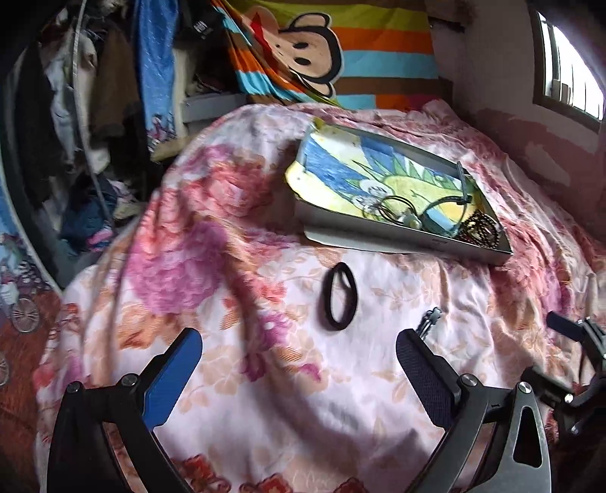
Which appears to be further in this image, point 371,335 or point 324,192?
point 324,192

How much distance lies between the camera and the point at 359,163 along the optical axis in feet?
1.199

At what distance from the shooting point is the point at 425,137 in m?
0.952

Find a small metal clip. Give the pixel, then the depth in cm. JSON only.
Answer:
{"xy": [430, 321], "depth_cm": 19.9}

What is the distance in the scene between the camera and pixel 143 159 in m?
0.790

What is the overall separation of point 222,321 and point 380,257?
178 mm

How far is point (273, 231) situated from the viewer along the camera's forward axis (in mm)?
276

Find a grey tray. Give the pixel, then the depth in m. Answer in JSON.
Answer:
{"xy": [398, 235], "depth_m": 0.254}

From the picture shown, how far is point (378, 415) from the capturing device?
0.381ft

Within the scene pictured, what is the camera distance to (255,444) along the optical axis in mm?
116

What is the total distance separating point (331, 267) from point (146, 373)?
0.611 feet

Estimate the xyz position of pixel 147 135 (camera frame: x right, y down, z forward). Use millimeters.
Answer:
(-626, -530, 703)

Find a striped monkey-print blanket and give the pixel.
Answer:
(322, 57)

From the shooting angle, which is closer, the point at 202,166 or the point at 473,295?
the point at 473,295

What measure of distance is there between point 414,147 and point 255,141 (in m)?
0.314

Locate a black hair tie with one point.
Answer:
(339, 296)

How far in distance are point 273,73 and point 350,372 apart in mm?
1466

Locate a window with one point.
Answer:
[568, 64]

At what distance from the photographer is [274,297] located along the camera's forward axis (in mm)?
184

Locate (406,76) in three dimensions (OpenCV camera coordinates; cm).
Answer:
(75.1, -132.0, 111.0)

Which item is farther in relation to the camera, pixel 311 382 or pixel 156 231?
pixel 156 231

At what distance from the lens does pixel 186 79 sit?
0.933m
